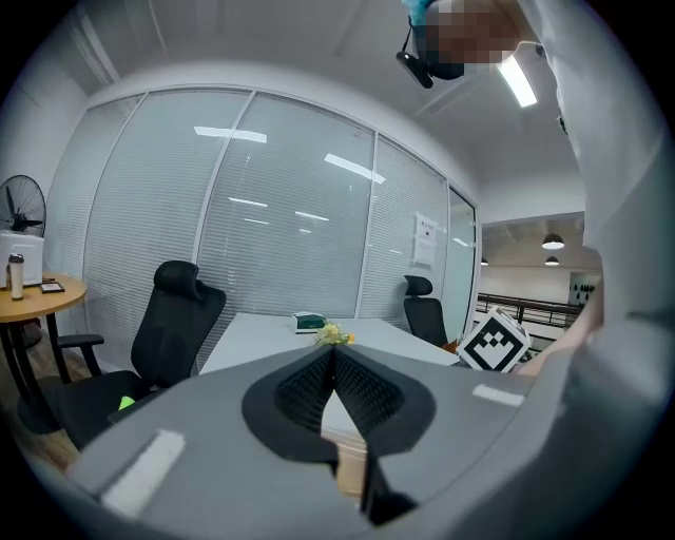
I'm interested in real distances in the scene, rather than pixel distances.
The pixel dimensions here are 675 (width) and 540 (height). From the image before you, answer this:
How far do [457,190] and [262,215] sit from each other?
2.365 metres

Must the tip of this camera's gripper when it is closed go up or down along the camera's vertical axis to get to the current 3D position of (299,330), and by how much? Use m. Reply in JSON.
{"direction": "down", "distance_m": 0.245}

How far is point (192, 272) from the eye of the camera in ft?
1.906

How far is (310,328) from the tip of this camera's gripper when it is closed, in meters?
0.689

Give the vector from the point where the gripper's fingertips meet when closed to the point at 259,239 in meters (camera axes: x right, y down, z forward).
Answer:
(-0.459, -0.225, 0.785)

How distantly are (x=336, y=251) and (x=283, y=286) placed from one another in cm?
42.4

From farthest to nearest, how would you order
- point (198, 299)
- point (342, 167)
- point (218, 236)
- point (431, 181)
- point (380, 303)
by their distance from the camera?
point (431, 181) → point (380, 303) → point (342, 167) → point (218, 236) → point (198, 299)

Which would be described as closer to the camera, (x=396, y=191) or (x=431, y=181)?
(x=396, y=191)

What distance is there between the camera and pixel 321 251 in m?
1.039

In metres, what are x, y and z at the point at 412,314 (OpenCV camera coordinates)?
(0.564, 0.338, 1.065)

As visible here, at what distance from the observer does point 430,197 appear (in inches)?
58.13

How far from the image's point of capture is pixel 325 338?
609mm

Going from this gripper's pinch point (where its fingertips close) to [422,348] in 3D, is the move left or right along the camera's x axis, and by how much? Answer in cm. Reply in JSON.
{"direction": "right", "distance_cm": 43.2}

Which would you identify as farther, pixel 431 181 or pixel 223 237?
pixel 431 181

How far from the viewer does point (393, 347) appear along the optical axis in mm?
690

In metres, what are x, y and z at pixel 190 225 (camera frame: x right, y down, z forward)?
(-0.852, -0.255, 0.728)

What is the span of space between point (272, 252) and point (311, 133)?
0.940 metres

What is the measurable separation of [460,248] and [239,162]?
249.6 cm

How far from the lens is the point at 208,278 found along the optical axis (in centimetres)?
78.8

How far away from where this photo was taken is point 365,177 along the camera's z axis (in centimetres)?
115.2

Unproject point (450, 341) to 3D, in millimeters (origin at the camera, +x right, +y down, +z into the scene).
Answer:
(1593, 1005, 1800)

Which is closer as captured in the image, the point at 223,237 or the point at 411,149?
the point at 223,237

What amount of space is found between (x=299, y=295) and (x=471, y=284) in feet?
8.210

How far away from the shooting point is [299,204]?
973mm

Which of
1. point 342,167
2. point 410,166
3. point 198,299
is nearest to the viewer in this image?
point 198,299

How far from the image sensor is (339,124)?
1054 mm

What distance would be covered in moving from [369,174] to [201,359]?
1.799 metres
